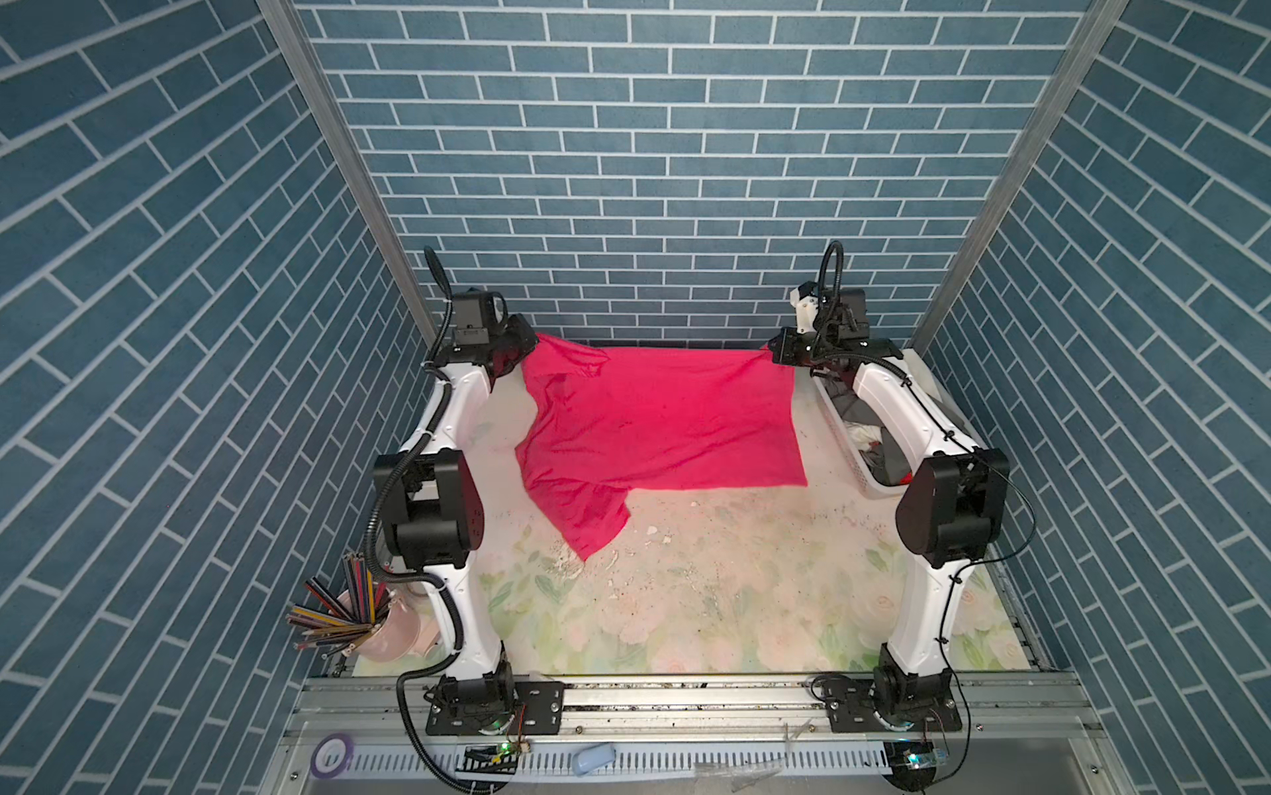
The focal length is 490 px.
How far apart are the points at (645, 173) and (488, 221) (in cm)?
33.3
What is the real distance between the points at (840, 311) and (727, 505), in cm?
44.7
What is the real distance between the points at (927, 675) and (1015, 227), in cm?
80.5
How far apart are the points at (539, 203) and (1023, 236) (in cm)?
90.5
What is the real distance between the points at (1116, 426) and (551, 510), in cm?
92.8
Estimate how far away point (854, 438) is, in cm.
99.6
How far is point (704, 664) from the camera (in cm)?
79.7
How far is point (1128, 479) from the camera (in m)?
0.691
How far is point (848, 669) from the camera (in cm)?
79.9
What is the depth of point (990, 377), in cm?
98.5
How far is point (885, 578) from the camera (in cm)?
89.4
